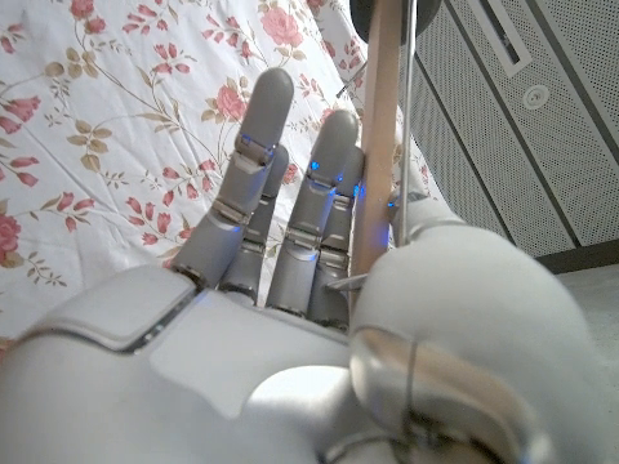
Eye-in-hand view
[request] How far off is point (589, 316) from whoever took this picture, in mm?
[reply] 816 millimetres
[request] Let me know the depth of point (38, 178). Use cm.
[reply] 35.3 centimetres
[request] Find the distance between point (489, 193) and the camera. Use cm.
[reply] 128.7 centimetres
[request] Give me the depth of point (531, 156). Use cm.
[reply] 112.6 centimetres
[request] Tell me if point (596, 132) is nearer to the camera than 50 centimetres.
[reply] no
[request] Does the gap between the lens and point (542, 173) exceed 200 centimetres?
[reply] no
